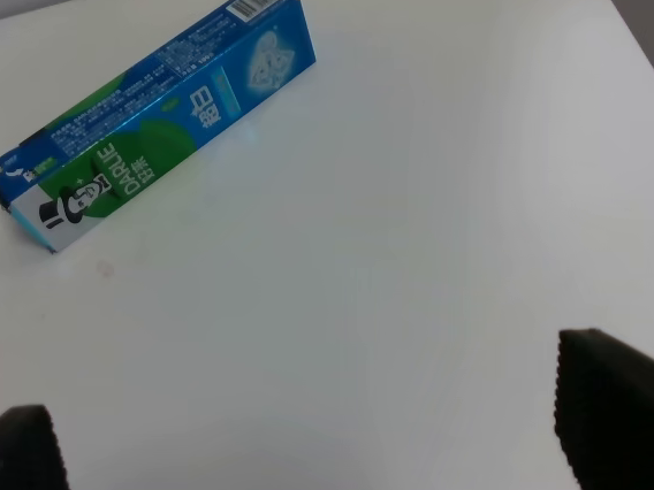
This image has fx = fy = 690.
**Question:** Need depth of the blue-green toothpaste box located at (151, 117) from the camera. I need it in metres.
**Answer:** approximately 0.471 m

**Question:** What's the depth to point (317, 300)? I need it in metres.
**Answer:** approximately 0.428 m

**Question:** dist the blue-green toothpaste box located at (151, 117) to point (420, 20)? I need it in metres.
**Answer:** approximately 0.250 m

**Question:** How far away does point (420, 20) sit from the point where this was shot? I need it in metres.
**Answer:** approximately 0.586 m

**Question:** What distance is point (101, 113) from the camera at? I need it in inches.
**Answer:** approximately 18.3 in

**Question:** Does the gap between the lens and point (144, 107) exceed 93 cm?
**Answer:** no

